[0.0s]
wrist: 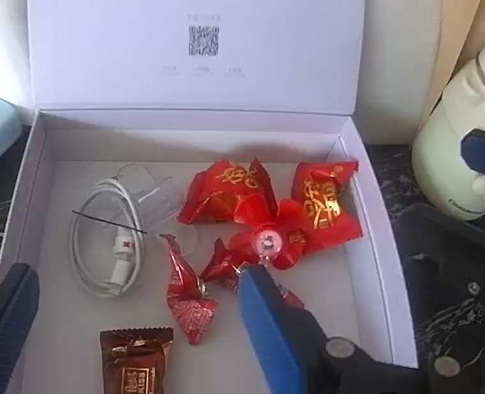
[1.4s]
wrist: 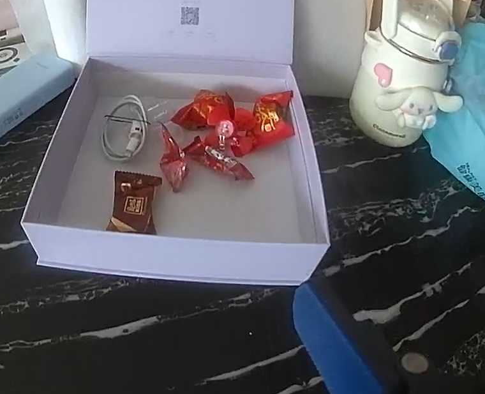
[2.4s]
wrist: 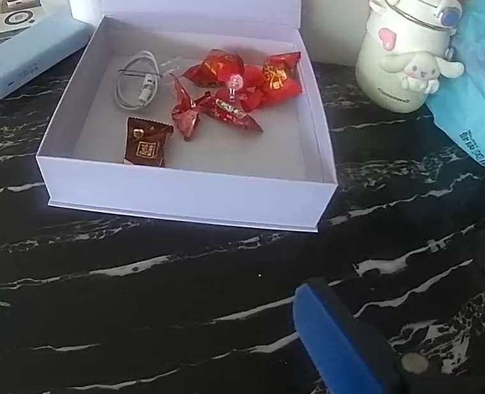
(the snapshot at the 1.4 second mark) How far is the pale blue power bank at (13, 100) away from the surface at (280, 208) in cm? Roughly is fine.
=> 31 cm
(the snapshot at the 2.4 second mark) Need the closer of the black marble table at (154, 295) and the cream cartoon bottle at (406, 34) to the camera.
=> the black marble table
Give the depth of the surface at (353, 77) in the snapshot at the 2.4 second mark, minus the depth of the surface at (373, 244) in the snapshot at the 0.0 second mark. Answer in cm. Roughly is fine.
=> 22 cm
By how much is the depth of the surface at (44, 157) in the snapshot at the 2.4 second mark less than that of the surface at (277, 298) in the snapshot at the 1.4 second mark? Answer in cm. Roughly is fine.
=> 5 cm
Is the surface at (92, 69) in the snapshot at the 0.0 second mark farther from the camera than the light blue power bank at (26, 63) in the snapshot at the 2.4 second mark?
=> no
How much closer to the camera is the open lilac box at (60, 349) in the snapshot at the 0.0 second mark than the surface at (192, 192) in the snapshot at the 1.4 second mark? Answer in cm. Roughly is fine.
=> 15 cm
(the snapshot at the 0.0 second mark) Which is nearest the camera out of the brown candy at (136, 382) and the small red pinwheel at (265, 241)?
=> the brown candy
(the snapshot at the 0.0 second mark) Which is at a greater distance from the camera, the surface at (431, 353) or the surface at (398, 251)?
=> the surface at (398, 251)
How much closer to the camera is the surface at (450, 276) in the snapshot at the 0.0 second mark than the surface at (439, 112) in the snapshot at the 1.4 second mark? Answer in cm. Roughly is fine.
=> 13 cm
